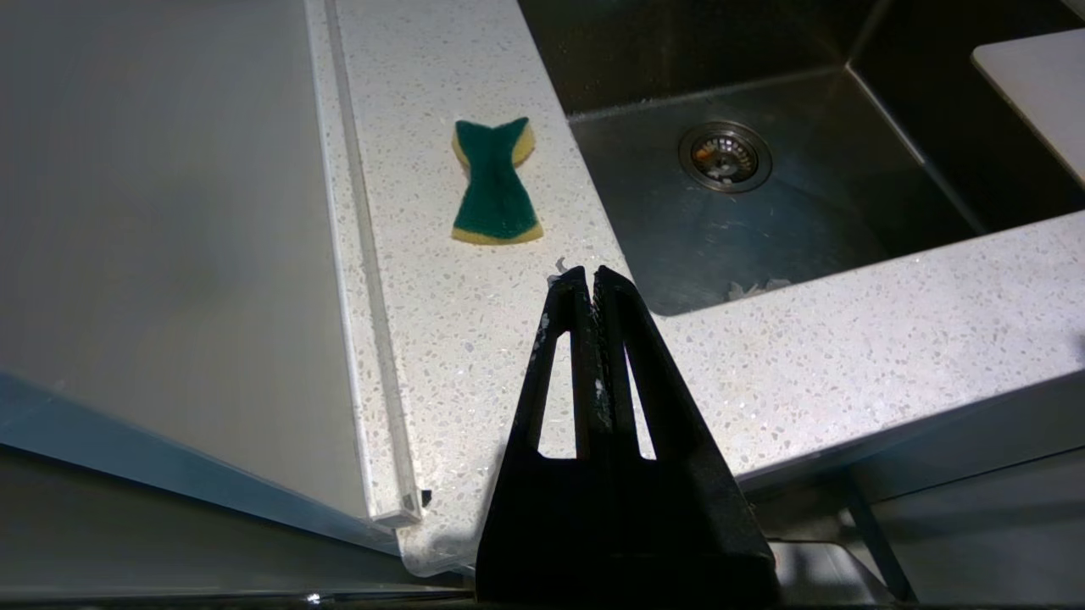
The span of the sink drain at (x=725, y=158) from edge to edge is 10.7 cm.
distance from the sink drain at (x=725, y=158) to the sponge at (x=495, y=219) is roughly 40.3 cm
